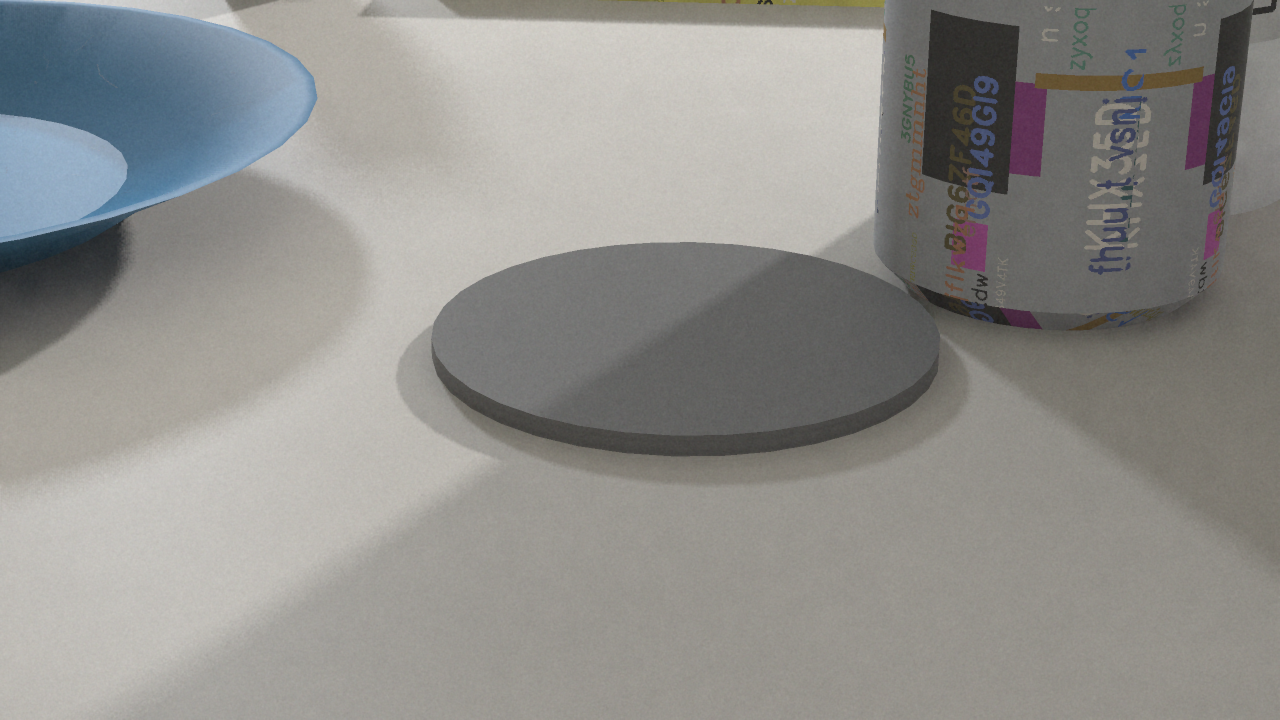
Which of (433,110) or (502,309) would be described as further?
(433,110)

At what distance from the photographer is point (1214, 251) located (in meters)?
0.436

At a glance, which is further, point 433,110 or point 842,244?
point 433,110

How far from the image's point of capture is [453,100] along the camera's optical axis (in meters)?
0.580

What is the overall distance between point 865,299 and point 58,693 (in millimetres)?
191

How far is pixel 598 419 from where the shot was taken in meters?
0.384

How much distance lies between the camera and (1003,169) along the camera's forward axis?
417 mm

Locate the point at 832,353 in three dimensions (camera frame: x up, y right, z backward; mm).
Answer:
(1, 36, -411)

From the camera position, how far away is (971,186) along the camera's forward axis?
422mm

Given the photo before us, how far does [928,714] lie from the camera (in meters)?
0.303

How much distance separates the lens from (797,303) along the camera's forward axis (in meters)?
0.435

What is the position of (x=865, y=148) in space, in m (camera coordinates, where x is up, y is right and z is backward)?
(0.053, 0.056, -0.542)

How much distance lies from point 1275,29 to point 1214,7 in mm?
82

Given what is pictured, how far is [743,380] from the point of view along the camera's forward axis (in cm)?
39.9

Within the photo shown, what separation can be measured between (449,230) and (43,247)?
0.289 feet

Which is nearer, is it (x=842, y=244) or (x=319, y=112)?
(x=842, y=244)

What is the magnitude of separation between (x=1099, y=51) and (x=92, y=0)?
38.0cm
